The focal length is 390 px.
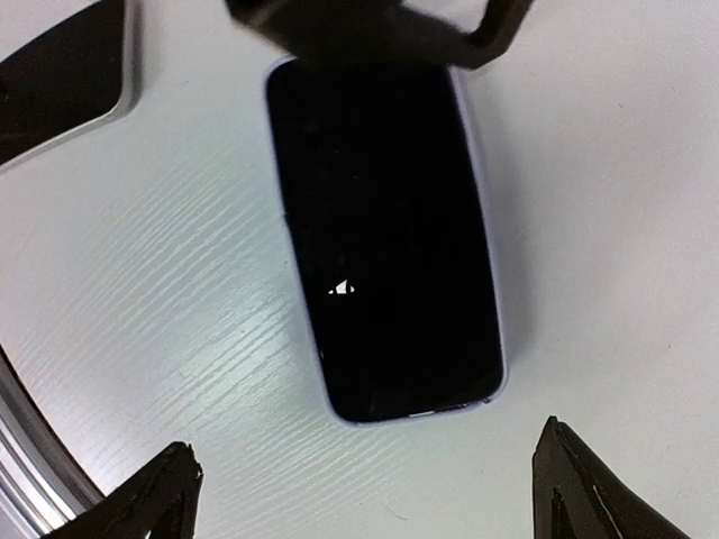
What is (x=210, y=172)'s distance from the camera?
150 millimetres

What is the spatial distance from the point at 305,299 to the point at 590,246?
12.3 cm

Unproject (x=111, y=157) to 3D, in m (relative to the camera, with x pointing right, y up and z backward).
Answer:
(-0.111, 0.052, -0.151)

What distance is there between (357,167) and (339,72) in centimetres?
3.8

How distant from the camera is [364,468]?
161mm

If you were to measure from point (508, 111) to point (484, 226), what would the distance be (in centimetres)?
5.3

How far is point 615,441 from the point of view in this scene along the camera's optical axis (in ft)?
0.510

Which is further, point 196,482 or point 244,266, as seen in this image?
point 244,266

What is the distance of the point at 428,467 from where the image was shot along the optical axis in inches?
6.28

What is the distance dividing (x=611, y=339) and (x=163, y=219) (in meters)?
0.209

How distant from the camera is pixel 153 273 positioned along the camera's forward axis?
0.155 m

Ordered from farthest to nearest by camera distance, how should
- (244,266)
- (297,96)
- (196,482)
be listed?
(244,266), (297,96), (196,482)

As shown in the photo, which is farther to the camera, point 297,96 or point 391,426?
point 391,426

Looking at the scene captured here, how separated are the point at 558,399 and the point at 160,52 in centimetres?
24.5

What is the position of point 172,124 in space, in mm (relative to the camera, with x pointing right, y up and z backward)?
(-78, 64, -148)

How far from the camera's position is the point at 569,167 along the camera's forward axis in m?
0.143

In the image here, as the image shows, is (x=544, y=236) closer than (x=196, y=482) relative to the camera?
No

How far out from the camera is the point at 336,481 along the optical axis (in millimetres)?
162

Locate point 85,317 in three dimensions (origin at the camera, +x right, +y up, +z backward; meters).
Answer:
(-0.131, -0.023, -0.159)

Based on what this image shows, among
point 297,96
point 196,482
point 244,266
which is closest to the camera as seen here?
point 196,482

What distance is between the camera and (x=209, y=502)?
0.167 meters

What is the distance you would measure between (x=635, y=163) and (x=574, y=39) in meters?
0.064

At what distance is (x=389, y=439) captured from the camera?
0.159 meters
